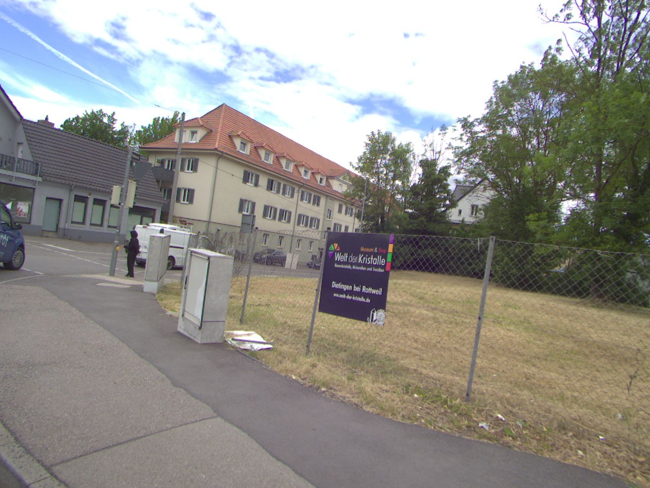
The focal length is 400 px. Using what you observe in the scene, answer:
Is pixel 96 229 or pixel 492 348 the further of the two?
pixel 96 229

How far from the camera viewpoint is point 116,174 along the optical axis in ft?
101

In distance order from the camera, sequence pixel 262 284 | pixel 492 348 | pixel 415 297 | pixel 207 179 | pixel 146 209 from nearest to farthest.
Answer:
pixel 492 348
pixel 415 297
pixel 262 284
pixel 146 209
pixel 207 179

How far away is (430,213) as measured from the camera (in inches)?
1452

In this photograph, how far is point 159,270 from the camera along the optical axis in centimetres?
962

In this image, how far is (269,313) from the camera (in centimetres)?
731

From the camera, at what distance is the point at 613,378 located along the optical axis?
5360 mm

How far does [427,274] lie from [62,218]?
2584 centimetres

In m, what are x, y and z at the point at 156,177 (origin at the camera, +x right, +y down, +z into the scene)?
(-15.80, -6.01, 38.10)

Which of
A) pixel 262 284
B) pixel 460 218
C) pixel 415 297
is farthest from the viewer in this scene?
pixel 460 218

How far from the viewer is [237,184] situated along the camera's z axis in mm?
39829

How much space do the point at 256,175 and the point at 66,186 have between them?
61.3 ft

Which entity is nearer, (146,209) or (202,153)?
(146,209)

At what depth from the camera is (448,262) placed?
35.5m

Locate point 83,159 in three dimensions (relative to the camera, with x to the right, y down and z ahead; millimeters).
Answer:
(-17282, -5835, 29208)

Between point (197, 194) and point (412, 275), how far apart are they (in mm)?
21228

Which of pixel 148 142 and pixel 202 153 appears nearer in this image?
pixel 202 153

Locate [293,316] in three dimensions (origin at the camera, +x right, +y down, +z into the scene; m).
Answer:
(-0.57, 1.26, 7.23)

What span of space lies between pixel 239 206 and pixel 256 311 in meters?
34.2

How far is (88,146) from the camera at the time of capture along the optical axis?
99.4ft

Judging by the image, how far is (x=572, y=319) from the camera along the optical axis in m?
10.7

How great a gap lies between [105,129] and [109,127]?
2.77 feet

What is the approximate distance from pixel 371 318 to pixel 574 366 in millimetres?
3681
